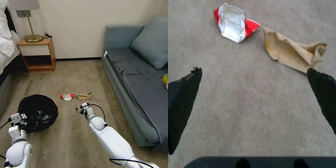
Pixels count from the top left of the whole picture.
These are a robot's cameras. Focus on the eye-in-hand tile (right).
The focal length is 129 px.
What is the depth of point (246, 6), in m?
0.53
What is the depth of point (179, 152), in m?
0.24
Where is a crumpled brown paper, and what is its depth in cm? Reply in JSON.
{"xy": [295, 51], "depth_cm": 37.2}
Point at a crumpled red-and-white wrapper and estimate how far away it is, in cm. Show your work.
Location: (233, 23)
Endpoints: (216, 8), (248, 36)
Size in the image = sqrt((248 - 216)^2 + (36 - 8)^2) = 43 px
True size ≈ 12.8 cm
Depth = focal length * true size / size in the image = 129 * 12.8 / 43 = 38.4 cm
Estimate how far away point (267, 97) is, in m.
0.33
